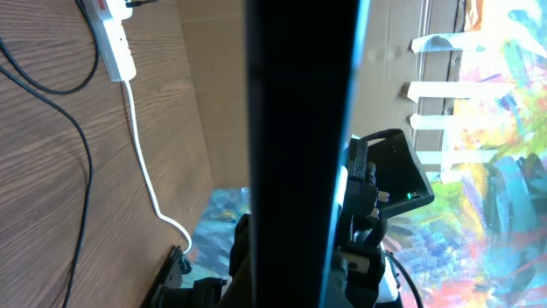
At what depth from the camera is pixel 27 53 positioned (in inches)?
13.95

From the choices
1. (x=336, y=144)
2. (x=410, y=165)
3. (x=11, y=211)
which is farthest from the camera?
(x=11, y=211)

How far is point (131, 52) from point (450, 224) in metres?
1.257

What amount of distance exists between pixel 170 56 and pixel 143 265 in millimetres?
538

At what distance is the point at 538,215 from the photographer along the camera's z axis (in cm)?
111.3

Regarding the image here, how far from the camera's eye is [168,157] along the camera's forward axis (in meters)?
0.717

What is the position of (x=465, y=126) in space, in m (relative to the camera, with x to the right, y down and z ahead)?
(0.661, -0.095, 0.977)

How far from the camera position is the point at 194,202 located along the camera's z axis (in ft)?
2.847

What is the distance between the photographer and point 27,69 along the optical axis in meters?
0.352

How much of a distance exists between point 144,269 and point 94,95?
0.349 metres

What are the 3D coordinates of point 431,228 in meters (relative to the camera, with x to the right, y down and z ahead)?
(0.643, 0.306, 1.155)

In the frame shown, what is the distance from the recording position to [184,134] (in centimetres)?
83.2

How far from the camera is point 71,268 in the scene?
39.4 centimetres

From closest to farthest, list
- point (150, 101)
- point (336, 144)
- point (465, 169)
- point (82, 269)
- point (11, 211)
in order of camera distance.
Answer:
point (336, 144)
point (11, 211)
point (82, 269)
point (150, 101)
point (465, 169)

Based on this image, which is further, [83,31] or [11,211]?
[83,31]

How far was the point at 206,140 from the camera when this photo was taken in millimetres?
1020

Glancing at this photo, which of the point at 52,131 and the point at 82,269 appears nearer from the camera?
the point at 52,131

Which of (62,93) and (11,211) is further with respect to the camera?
(62,93)

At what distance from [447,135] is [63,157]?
1.087 meters

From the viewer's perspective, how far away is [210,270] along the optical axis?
125.0 cm

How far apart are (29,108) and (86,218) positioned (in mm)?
175

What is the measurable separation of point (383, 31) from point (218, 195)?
810 millimetres

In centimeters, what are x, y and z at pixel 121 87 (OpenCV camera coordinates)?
(-29.4, -12.7, 54.4)
